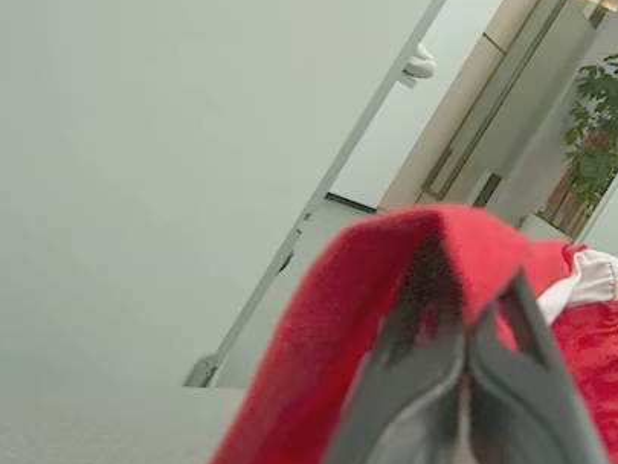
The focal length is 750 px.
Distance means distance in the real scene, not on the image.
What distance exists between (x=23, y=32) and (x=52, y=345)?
39.8 cm

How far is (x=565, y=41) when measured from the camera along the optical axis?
3970 mm

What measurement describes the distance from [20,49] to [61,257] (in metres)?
0.255

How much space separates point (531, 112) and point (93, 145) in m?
3.650

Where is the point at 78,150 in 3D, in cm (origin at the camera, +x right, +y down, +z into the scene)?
(-24.0, -8.7, 83.7)

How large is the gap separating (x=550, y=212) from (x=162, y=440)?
381.5cm

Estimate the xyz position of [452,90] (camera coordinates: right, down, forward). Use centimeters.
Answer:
(73.4, -72.6, 374.5)

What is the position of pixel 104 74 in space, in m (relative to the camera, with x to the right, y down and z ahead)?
(-0.207, -0.163, 0.806)

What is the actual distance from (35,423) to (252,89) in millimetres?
485

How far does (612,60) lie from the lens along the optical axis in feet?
12.957

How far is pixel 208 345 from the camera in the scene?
3.704 feet

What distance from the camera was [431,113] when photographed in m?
3.756

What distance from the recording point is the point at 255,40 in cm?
88.3

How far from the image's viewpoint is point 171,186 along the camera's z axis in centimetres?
93.4

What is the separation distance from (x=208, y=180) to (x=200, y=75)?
14.6 cm

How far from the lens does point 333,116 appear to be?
1018 mm

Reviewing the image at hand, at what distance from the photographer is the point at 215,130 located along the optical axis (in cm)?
92.4

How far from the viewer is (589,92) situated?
159.10 inches
